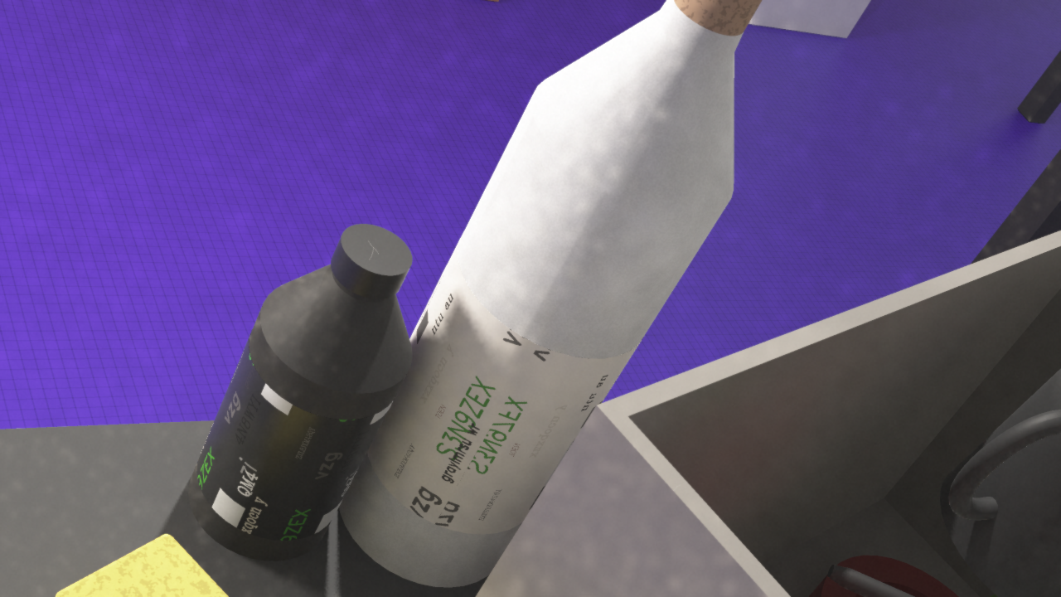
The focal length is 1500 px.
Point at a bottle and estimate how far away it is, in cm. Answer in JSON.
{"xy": [306, 400], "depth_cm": 60.3}
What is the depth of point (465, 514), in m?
0.662
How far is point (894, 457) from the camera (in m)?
0.815
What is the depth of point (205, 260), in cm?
174.6
